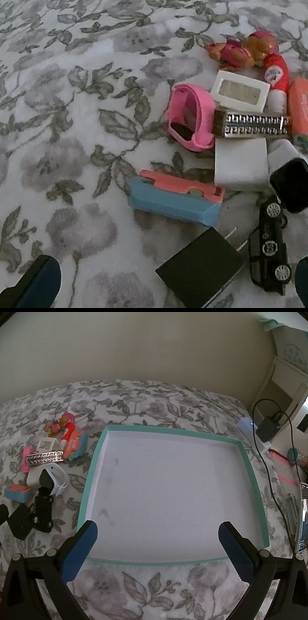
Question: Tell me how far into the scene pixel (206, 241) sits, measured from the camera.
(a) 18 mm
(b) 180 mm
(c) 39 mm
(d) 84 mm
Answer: b

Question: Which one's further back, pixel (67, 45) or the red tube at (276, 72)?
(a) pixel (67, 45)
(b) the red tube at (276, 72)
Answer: a

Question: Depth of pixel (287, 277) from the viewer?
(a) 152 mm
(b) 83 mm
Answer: a

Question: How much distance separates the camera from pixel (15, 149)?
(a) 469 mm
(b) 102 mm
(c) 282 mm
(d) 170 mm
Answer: c

